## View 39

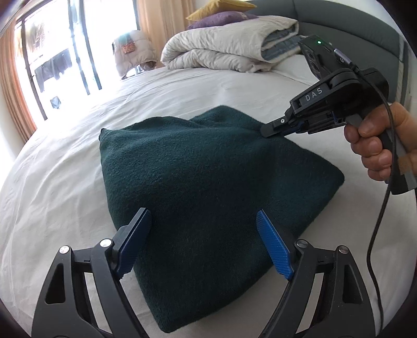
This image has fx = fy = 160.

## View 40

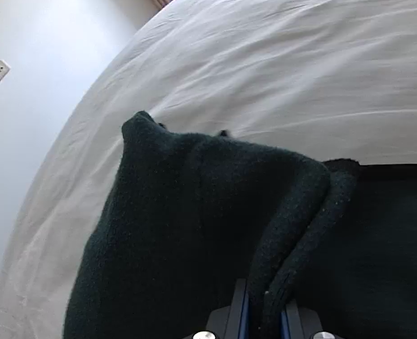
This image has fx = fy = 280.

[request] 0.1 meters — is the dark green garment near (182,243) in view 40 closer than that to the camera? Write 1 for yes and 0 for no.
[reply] 0
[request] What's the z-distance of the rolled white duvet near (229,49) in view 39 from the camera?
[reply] 0.639 meters
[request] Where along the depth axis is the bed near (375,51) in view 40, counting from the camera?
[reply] 0.226 meters
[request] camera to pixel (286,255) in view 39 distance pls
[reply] 0.066 meters
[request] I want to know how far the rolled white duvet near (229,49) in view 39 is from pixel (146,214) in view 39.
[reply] 0.844 meters
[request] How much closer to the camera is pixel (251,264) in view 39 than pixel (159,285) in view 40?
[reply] 0.047 meters
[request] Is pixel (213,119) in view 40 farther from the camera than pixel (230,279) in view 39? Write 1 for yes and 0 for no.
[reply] 1
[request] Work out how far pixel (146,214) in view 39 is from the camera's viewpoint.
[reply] 0.113 meters
